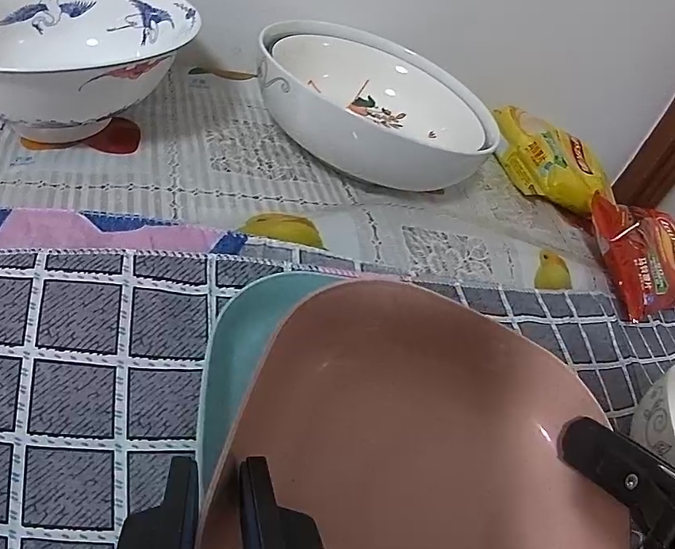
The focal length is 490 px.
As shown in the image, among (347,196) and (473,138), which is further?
(473,138)

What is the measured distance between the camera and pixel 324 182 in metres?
0.345

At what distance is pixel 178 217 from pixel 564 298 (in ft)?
0.980

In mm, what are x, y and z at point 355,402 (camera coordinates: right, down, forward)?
(7, 41, 156)

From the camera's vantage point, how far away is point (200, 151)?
315mm

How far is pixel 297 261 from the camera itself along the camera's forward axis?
26.8 cm

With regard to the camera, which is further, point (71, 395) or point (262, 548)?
point (71, 395)

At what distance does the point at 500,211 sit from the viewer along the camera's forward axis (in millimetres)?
425

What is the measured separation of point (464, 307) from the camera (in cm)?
16.7

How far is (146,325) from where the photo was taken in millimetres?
210

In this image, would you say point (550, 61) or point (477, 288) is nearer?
point (477, 288)

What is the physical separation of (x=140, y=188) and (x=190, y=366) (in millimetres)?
124

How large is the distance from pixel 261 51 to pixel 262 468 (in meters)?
0.289

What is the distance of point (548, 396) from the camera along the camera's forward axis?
17.1 centimetres

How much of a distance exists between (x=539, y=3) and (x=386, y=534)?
1.744ft

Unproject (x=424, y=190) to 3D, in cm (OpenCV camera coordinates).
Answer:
(6.6, -6.2, 35.3)

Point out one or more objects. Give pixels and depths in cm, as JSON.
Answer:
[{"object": "pink plate", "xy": [415, 456], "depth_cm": 15.3}, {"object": "crane-patterned bowl", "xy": [66, 51], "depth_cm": 31.2}]

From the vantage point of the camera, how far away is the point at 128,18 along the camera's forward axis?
31.6 centimetres
